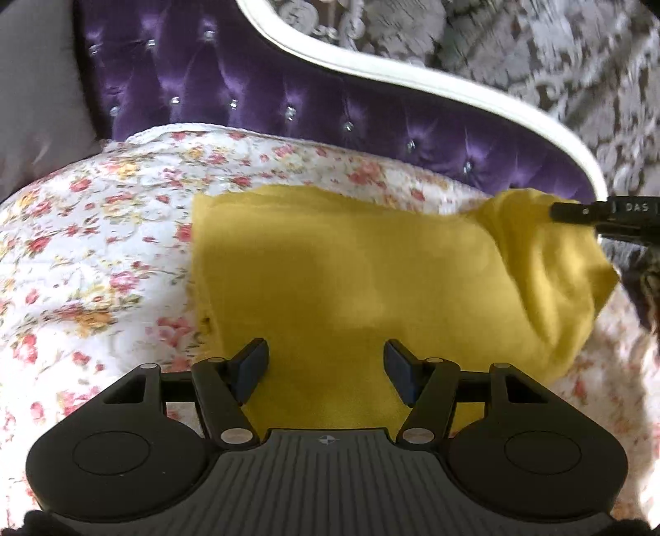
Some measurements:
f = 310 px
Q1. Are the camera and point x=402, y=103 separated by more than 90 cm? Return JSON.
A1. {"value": false}

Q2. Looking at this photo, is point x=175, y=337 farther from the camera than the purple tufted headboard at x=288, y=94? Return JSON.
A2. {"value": false}

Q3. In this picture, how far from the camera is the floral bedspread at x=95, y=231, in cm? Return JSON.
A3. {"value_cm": 20.4}

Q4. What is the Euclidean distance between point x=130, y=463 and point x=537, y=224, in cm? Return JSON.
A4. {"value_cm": 30.1}

